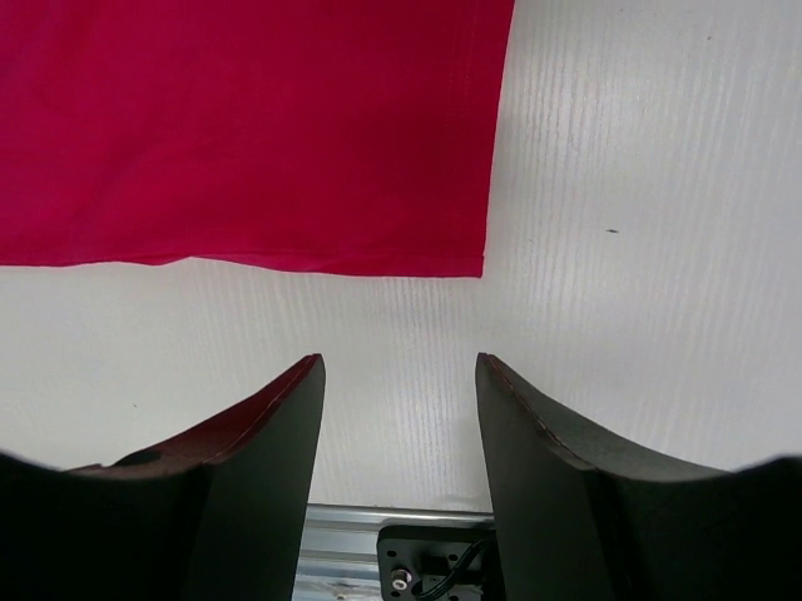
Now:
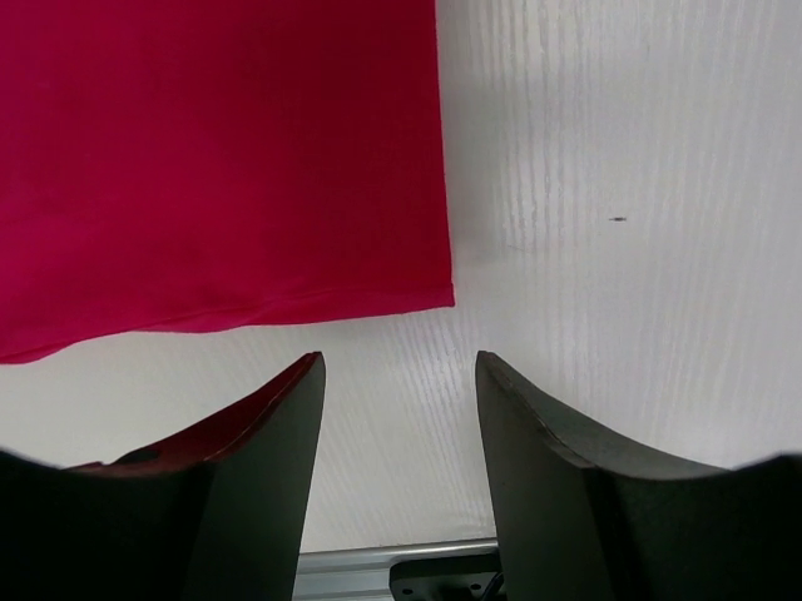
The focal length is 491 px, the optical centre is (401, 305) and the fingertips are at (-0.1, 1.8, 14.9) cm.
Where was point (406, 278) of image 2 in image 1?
[449, 248]
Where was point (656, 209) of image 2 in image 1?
[641, 228]
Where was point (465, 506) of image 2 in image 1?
[453, 478]
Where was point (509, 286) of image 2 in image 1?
[523, 270]
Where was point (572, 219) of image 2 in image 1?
[577, 225]
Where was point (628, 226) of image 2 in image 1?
[619, 237]
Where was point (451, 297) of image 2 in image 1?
[481, 269]
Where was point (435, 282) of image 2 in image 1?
[471, 255]
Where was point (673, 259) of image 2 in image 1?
[651, 270]
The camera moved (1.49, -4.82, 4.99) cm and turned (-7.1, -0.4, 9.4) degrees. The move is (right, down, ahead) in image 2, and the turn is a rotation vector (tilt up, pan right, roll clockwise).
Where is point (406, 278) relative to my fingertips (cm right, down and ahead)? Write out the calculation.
In image 1: (449, 248)
Lens distortion: small
With the camera's turn undone = (449, 248) rotated by (7.1, 0.4, -9.4) degrees = (438, 178)
Disparity in y = 178 - 278 = -100 px
Pixels from centre = 178 - 305 = -127 px
Depth = (focal length · move down - pixels from centre · move ahead) / disparity = (491 · (-4.82) - (-127) · 4.99) / (-100) = (-2366.62 - (-633.73)) / (-100) = -1732.89 / (-100) = 17.3 cm
Right of the camera = (x - centre x) · depth / focal length = (406 - 401) · 17.3 / 491 = 0.2 cm
Down from the camera = (y - centre y) · depth / focal length = (278 - 305) · 17.3 / 491 = -1.0 cm
From the fingertips = (right, down, depth) - fingertips = (0.2, -1.0, 17.3) - (-0.1, 1.8, 14.9) = (0.3, -2.8, 2.4) cm
Between the fingers? no
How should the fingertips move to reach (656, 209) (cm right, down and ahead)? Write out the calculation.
In image 1: (641, 228)
Lens distortion: small
With the camera's turn undone = (641, 228) rotated by (7.1, 0.4, -9.4) degrees = (632, 124)
Disparity in y = 124 - 209 = -85 px
Pixels from centre = 124 - 305 = -181 px
Depth = (focal length · move down - pixels from centre · move ahead) / disparity = (491 · (-4.82) - (-181) · 4.99) / (-85) = (-2366.62 - (-903.19)) / (-85) = -1463.43 / (-85) = 17.2 cm
Right of the camera = (x - centre x) · depth / focal length = (656 - 401) · 17.2 / 491 = 8.9 cm
Down from the camera = (y - centre y) · depth / focal length = (209 - 305) · 17.2 / 491 = -3.4 cm
From the fingertips = (right, down, depth) - fingertips = (8.9, -3.4, 17.2) - (-0.1, 1.8, 14.9) = (9.0, -5.2, 2.3) cm
Between the fingers? no
